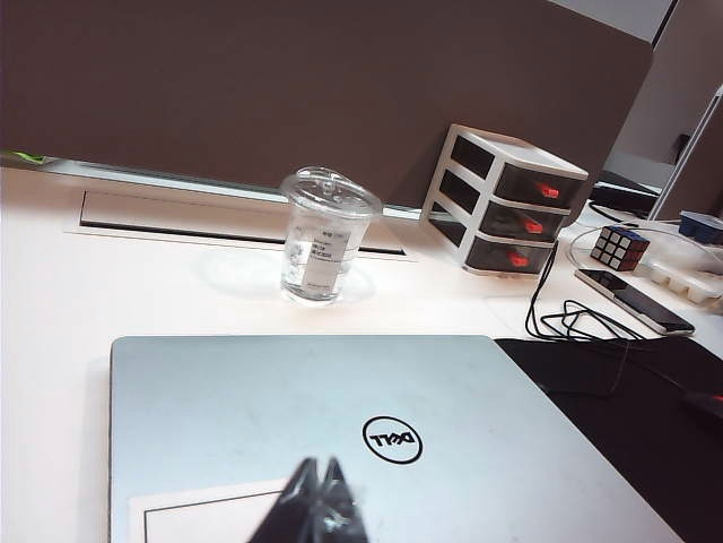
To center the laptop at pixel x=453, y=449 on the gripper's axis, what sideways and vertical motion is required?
6.2 cm right, then 18.5 cm down.
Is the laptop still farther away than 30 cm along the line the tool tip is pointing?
No.
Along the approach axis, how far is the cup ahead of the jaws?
34.3 cm.
